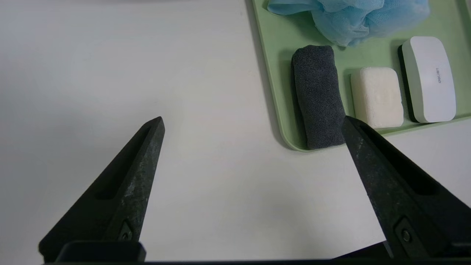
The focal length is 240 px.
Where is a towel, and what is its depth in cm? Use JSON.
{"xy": [318, 95], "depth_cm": 28.2}
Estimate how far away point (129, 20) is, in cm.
28.8
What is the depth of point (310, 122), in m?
0.29
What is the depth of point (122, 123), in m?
0.27
